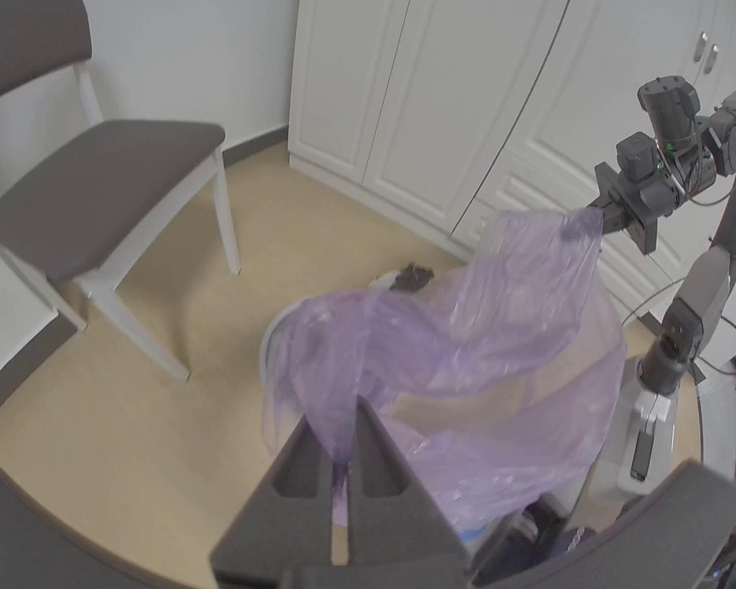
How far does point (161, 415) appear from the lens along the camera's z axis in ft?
1.44

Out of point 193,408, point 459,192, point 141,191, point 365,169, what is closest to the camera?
point 141,191

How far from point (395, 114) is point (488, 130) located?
0.983ft

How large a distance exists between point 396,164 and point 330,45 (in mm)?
482

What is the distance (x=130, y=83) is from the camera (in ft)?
1.27

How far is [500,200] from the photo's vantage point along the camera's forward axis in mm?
742

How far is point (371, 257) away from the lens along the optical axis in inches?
34.56

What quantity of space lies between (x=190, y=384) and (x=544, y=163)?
3.610 ft

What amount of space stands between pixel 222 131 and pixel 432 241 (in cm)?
83.5

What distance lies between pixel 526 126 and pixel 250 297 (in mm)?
916

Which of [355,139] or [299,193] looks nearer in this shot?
[355,139]

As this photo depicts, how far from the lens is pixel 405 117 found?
2.304 feet

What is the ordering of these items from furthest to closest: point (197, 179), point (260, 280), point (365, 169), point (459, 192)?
1. point (365, 169)
2. point (459, 192)
3. point (260, 280)
4. point (197, 179)

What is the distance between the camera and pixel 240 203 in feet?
2.83

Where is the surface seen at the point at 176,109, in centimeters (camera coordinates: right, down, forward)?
(-65.6, -63.5, 58.8)

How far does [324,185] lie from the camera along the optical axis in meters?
1.05

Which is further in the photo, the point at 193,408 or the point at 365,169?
the point at 365,169

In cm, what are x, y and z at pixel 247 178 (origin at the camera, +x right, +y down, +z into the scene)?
(-52.5, -50.5, 96.2)

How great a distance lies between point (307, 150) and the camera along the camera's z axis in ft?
3.13

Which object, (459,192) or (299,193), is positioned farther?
(299,193)

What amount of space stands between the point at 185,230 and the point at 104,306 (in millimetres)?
626

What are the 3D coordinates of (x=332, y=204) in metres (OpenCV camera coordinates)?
(-0.142, -0.363, 0.987)

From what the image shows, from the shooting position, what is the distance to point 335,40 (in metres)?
0.59
